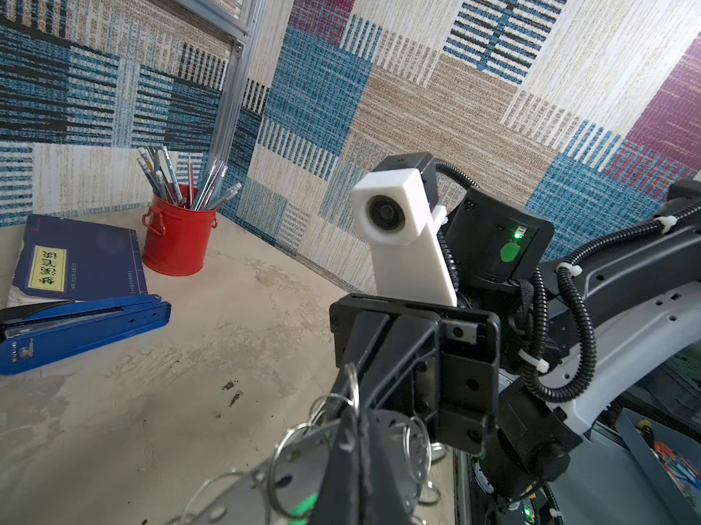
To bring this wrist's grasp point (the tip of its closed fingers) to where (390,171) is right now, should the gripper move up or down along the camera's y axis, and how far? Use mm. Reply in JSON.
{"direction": "up", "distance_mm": 92}

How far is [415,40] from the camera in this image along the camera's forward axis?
0.567m

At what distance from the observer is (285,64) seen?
66.0 cm

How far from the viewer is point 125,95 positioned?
51.9 cm

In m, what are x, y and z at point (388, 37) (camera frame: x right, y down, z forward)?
(0.077, -0.425, 0.580)

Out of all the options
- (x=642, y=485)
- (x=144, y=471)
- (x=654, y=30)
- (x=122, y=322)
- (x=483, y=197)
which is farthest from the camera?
(x=642, y=485)

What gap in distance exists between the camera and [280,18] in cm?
63.4

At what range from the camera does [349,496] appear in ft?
0.209

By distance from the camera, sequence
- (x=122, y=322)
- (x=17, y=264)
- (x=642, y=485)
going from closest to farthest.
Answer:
(x=122, y=322) → (x=17, y=264) → (x=642, y=485)

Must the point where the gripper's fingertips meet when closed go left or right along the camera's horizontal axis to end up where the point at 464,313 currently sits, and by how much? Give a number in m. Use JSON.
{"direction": "right", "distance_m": 0.062}

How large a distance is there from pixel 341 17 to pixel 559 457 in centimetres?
76.9

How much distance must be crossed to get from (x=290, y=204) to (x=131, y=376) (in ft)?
1.640

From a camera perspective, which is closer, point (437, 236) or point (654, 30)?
point (437, 236)

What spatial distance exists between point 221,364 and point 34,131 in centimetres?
42.6

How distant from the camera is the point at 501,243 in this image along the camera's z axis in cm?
20.5

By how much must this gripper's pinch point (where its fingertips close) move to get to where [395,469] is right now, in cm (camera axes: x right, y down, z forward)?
(1.5, 2.1, 1.2)

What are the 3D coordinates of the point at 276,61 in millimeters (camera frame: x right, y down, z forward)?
(-168, -429, 663)

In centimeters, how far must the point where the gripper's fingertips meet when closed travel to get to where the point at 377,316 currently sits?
7.5

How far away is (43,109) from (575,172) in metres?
0.885

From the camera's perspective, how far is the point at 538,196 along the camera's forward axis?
0.576 metres

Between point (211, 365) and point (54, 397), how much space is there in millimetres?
141

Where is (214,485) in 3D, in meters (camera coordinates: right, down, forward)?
(-0.127, 0.196, 0.285)

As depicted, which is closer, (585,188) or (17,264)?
(17,264)

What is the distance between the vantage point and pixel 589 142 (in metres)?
0.527

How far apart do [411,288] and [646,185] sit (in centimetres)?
62.4

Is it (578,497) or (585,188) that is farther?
(585,188)

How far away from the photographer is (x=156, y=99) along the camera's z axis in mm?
571
